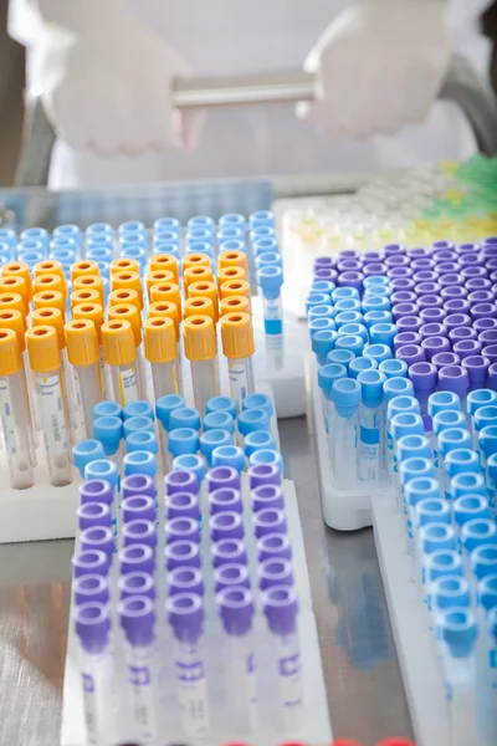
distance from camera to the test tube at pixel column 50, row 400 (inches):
34.9
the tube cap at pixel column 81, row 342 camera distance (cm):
89.0
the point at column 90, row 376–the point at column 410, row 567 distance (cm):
18.9
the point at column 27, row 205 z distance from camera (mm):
1134
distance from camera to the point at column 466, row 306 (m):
0.948
